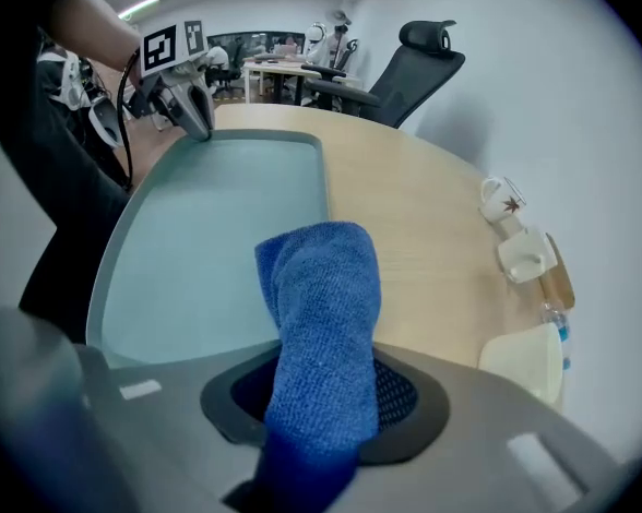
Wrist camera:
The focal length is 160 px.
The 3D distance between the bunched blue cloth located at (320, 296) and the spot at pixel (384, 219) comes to 153 millimeters.
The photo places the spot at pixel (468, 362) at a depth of 127 millimeters.
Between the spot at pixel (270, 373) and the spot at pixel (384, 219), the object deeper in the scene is the spot at pixel (384, 219).
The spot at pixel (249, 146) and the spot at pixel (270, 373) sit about 288 millimeters from each other.
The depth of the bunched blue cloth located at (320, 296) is 85 millimeters.
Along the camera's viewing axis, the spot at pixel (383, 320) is 139 millimeters out.
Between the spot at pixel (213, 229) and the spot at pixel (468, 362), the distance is 315 millimeters.
